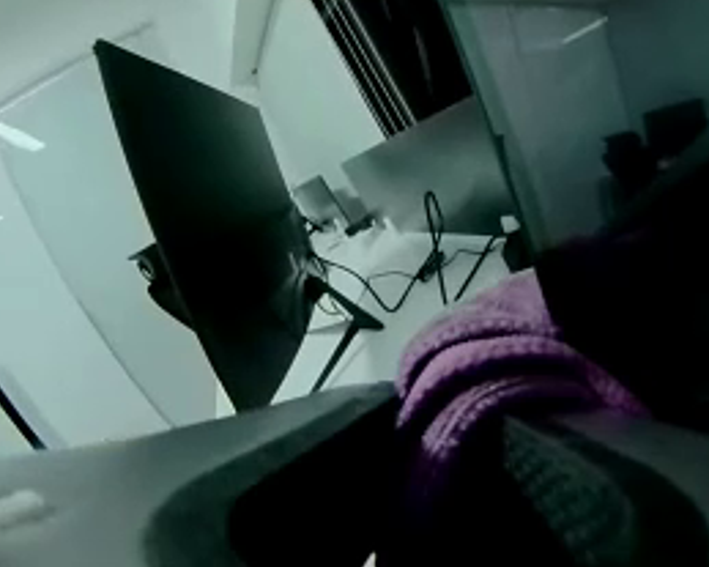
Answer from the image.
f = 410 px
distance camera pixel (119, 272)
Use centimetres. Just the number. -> 244
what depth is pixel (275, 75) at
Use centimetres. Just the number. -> 203
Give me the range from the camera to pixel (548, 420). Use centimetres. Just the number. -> 8
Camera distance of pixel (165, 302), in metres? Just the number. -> 1.72
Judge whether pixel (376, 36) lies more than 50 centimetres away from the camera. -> yes
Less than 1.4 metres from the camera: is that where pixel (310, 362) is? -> yes
